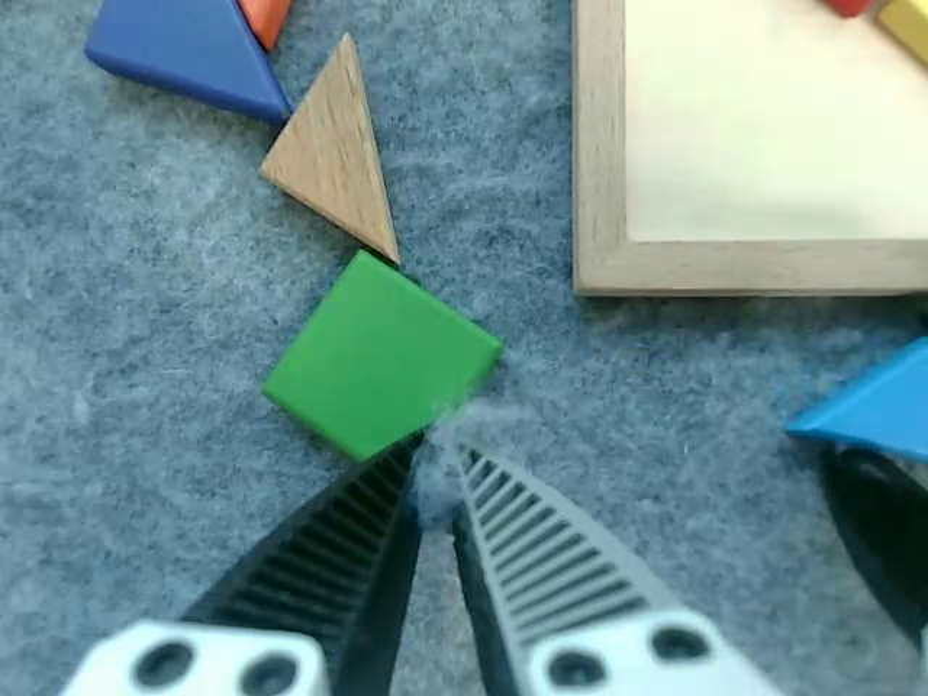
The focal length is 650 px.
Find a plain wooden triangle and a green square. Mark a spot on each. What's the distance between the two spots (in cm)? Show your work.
Plain wooden triangle: at (337, 152), depth ≈ 13.4 cm
Green square: at (380, 355), depth ≈ 12.9 cm
Gap in the image plane ≈ 4.3 cm
Depth gap = 13.4 - 12.9 = 0.5 cm
Total distance = √(gap in the image plane² + depth gap²) = √(4.3² + 0.5²) = 4.3 cm
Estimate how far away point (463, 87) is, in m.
0.143
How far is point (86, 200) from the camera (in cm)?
14.6
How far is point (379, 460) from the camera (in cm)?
11.5
